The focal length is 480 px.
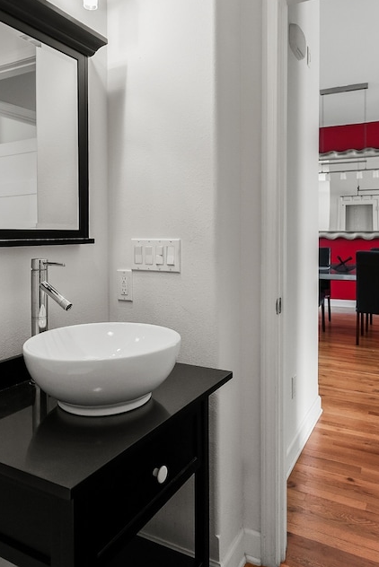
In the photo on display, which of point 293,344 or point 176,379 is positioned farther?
point 293,344

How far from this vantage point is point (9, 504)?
38.7 inches

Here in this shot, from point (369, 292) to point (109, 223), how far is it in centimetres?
396

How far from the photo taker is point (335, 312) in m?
6.99

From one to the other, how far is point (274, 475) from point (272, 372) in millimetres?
370

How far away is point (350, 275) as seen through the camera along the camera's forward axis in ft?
17.4

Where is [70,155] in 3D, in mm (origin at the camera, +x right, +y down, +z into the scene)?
(-390, -421, 1564)

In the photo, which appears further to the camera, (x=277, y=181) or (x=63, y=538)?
(x=277, y=181)

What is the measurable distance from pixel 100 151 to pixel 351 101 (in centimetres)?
509

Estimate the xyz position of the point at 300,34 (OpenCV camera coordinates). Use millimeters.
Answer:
(541, -1214, 2295)

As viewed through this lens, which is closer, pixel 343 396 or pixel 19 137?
pixel 19 137

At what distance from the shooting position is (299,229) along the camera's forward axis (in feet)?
8.57

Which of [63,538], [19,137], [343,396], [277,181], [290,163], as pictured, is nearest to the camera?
[63,538]

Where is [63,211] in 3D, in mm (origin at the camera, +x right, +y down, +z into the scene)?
(-407, -234, 1542)

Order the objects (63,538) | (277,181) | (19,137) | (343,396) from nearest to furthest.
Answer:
(63,538) < (19,137) < (277,181) < (343,396)

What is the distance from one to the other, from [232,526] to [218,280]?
860 millimetres

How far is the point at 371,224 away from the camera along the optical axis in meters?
6.86

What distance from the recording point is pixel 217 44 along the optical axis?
149 centimetres

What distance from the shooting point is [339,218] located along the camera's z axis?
23.1 ft

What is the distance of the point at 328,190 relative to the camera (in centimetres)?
705

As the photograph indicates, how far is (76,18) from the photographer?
5.19ft

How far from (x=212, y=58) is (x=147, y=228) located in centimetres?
58

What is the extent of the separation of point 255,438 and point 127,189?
3.29 ft
